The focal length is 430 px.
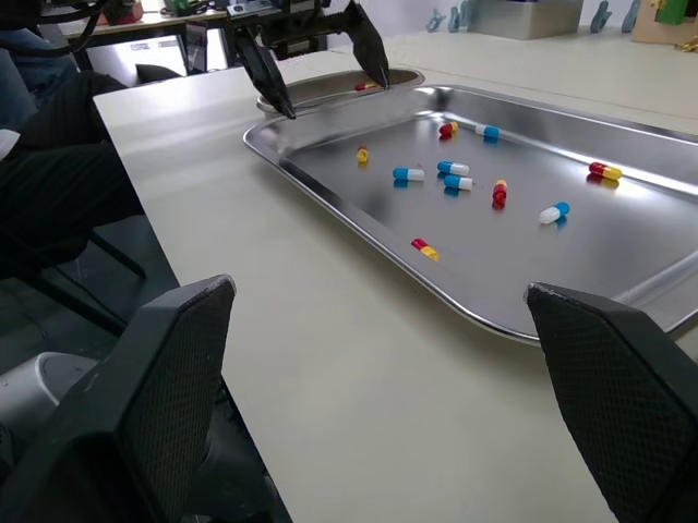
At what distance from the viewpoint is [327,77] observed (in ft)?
1.607

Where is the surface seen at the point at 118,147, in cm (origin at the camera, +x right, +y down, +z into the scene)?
(-23.1, -11.7, 42.3)

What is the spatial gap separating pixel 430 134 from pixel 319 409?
10.88 inches

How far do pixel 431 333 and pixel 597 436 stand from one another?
0.311 feet

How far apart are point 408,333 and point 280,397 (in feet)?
0.182

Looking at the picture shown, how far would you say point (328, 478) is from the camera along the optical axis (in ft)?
0.415

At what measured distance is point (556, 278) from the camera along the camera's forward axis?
187mm

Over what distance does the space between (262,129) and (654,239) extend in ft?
0.877

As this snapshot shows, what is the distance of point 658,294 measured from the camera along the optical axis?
142mm

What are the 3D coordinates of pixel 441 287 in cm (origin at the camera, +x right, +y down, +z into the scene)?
(3.4, 0.8, 15.5)

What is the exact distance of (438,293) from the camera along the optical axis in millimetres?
153

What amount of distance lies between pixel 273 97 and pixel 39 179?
0.827 meters

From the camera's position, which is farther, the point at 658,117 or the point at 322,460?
the point at 658,117

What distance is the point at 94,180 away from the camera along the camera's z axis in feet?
2.968

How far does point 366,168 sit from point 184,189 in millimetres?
138

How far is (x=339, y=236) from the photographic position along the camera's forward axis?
0.238 metres

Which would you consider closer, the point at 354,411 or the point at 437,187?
the point at 354,411

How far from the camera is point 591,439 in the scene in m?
0.077

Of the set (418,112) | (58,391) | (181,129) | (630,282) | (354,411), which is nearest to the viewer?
(354,411)

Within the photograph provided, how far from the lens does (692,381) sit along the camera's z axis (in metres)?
0.061

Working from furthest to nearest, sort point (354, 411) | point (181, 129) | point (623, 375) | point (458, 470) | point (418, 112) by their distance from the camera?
point (181, 129) > point (418, 112) > point (354, 411) > point (458, 470) > point (623, 375)

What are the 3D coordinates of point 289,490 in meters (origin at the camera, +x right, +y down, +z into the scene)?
(-0.017, 0.067, 0.125)

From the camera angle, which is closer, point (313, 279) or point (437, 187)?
point (313, 279)
